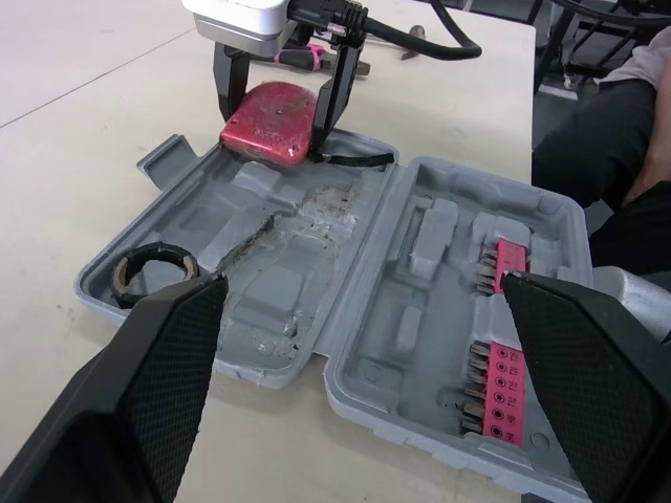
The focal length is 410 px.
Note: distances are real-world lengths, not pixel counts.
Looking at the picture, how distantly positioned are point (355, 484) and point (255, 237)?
0.439ft

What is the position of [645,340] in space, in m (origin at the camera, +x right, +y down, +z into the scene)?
(0.049, 0.013, 0.064)

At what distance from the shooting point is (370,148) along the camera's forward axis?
300 millimetres

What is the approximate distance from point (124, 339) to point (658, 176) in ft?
3.03

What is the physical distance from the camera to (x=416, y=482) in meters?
0.17

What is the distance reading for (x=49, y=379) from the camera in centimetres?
18.0

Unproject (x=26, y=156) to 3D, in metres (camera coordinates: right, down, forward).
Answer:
(-0.214, -0.069, 0.282)

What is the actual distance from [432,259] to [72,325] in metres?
0.19

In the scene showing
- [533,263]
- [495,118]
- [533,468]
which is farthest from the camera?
[495,118]

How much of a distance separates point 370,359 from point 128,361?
143 millimetres

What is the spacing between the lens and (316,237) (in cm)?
25.0

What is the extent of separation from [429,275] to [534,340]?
0.468 feet

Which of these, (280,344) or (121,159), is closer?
(280,344)

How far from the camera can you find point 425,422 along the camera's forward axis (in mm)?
177

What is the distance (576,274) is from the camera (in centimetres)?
23.1

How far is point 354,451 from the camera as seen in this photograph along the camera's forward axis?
17.3cm

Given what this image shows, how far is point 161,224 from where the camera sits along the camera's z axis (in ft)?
0.77

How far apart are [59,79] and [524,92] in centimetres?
46.7

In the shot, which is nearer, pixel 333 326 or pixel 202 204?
pixel 333 326

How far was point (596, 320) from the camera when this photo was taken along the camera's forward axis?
2.69 inches

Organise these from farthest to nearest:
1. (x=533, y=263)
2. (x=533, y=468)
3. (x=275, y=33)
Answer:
(x=533, y=263) → (x=275, y=33) → (x=533, y=468)

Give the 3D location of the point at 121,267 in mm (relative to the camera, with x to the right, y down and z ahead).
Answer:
(-106, 6, 204)

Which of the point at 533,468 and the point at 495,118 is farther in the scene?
the point at 495,118
